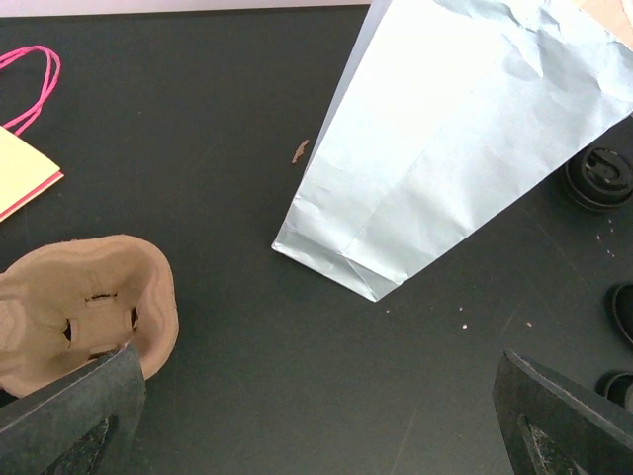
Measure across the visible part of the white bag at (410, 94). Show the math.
Real span ≈ 12.3 cm
Edge pixels: (362, 30), (498, 211)
Span in pixels = √((498 - 362)² + (211 - 30)²) = 226 px
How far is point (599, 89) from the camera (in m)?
0.16
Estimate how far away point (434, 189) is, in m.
0.23
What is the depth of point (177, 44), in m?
0.46
